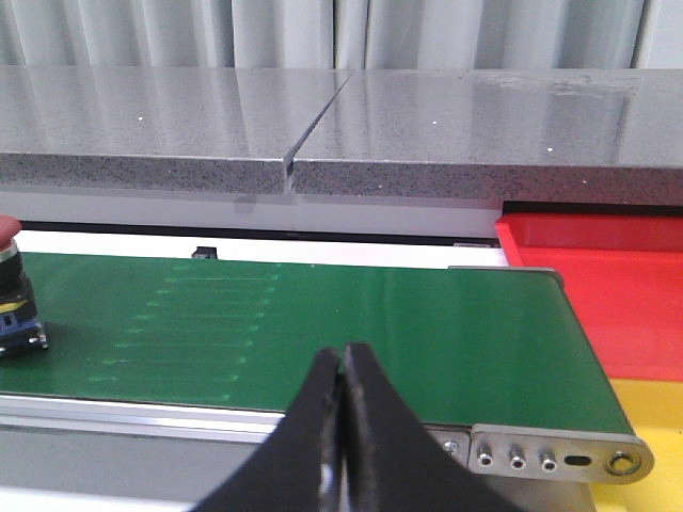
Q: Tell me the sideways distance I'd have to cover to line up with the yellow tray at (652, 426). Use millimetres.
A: Seen from the wrist camera, the yellow tray at (652, 426) is offset from the fingertips by 192 millimetres to the right.
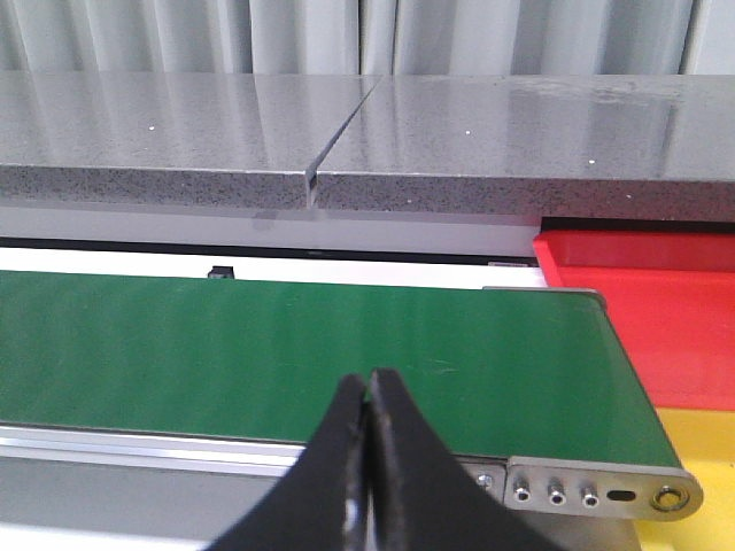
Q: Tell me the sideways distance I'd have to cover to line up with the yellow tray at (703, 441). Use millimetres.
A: Seen from the wrist camera, the yellow tray at (703, 441) is offset from the fingertips by 192 millimetres to the right.
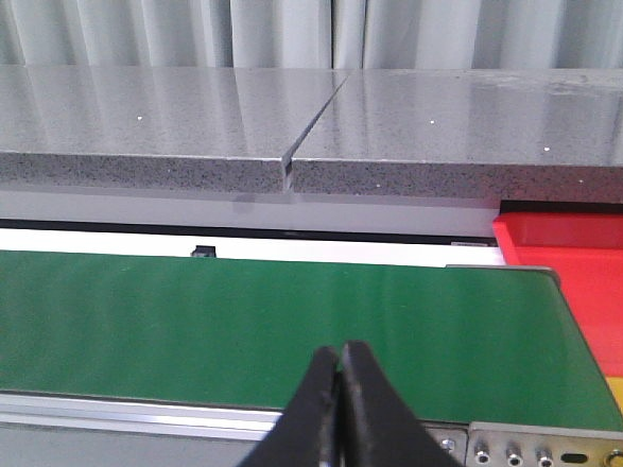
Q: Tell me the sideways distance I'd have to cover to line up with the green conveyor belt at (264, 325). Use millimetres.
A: Seen from the wrist camera, the green conveyor belt at (264, 325) is offset from the fingertips by 48 millimetres to the left.
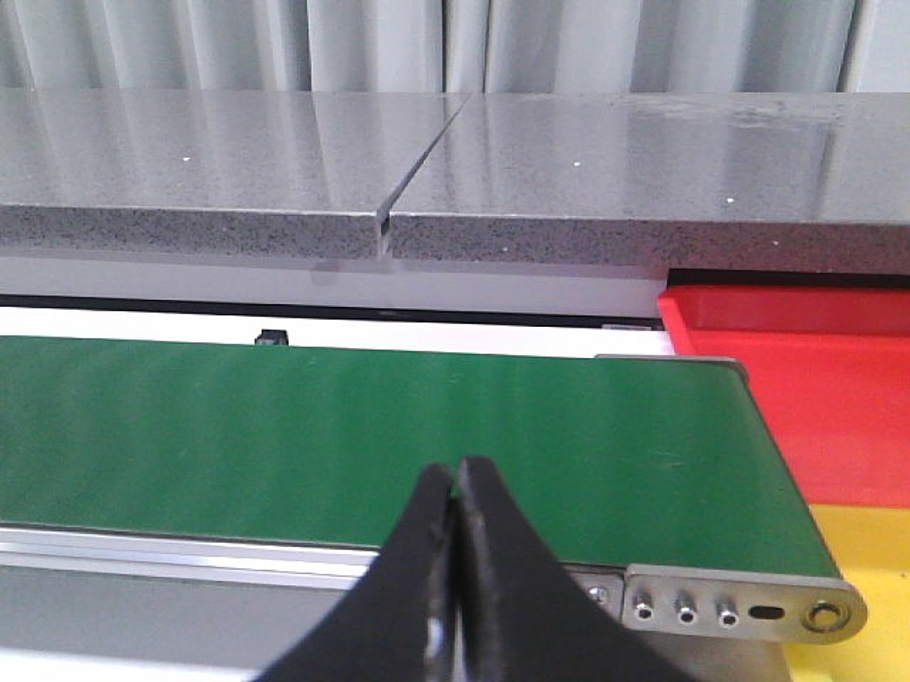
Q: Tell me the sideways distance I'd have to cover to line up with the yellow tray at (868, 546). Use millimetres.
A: Seen from the wrist camera, the yellow tray at (868, 546) is offset from the fingertips by 191 millimetres to the right.
